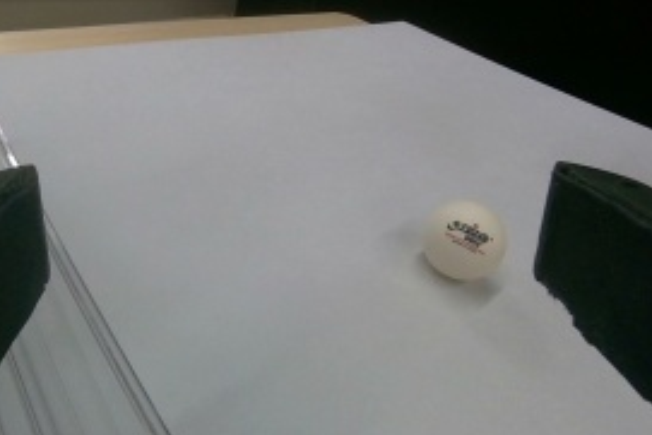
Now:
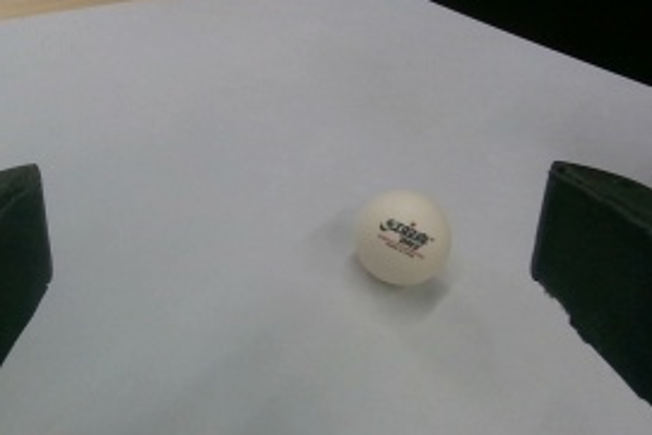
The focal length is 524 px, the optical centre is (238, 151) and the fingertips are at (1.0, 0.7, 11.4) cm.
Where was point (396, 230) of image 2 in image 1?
[462, 229]
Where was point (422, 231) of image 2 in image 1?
[483, 232]
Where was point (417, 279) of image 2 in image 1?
[477, 274]
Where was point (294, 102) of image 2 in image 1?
[360, 130]
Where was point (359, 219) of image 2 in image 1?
[426, 224]
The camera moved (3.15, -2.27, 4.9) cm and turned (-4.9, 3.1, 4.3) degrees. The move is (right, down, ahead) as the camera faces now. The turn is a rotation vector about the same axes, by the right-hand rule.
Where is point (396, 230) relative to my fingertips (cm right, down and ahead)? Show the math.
Same point in image 1: (462, 229)
Lens distortion: small
With the camera's turn undone = (462, 229) rotated by (4.9, -3.1, -4.3) degrees = (431, 167)
Disparity in y = 167 - 230 = -63 px
Pixels from centre = 167 - 151 = 16 px
Depth = (focal length * move down - pixels from centre * move ahead) / disparity = (524 * (-2.27) - 16 * 4.9) / (-63) = (-1189.48 - 78.4) / (-63) = -1267.88 / (-63) = 20.1 cm
Right of the camera = (x - centre x) * depth / focal length = (396 - 238) * 20.1 / 524 = 6.1 cm
Down from the camera = (y - centre y) * depth / focal length = (230 - 151) * 20.1 / 524 = 3.0 cm
Offset = (right, down, depth) - fingertips = (6.1, 3.0, 20.1) - (1.0, 0.7, 11.4) = (5.1, 2.3, 8.7) cm
Between the fingers? no
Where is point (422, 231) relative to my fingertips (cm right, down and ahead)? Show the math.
Same point in image 1: (483, 232)
Lens distortion: small
With the camera's turn undone = (483, 232) rotated by (4.9, -3.1, -4.3) degrees = (451, 168)
Disparity in y = 168 - 231 = -63 px
Pixels from centre = 168 - 151 = 17 px
Depth = (focal length * move down - pixels from centre * move ahead) / disparity = (524 * (-2.27) - 17 * 4.9) / (-63) = (-1189.48 - 83.3) / (-63) = -1272.78 / (-63) = 20.2 cm
Right of the camera = (x - centre x) * depth / focal length = (422 - 238) * 20.2 / 524 = 7.1 cm
Down from the camera = (y - centre y) * depth / focal length = (231 - 151) * 20.2 / 524 = 3.1 cm
Offset = (right, down, depth) - fingertips = (7.1, 3.1, 20.2) - (1.0, 0.7, 11.4) = (6.1, 2.4, 8.8) cm
Between the fingers? no
